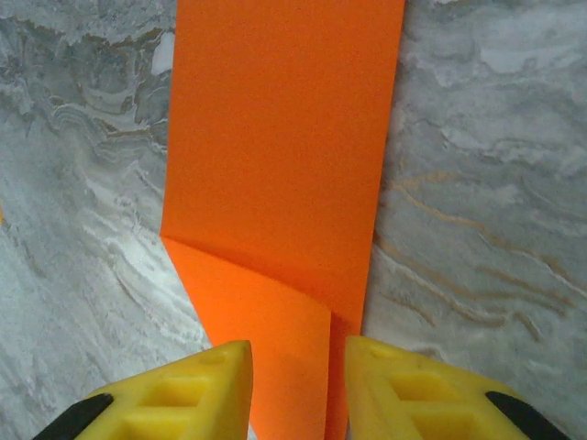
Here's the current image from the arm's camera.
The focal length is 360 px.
What depth would a depth sensor at the camera report for point column 99, row 276, in centimeters? Answer in JSON.
=> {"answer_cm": 19}
Which one is less deep in the scene, point column 382, row 223 or point column 210, row 307? Answer in JSON.
=> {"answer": "point column 382, row 223"}
camera to point column 501, row 38 distance pls
Measure in centimeters. Answer in JSON.
=> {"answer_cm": 9}
Report the depth value at point column 147, row 330. Measure in centimeters. Answer in JSON.
=> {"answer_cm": 17}
Please estimate how far point column 99, row 276 lies from point column 529, row 382. Measure in centimeters. Answer in JSON.
=> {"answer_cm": 19}
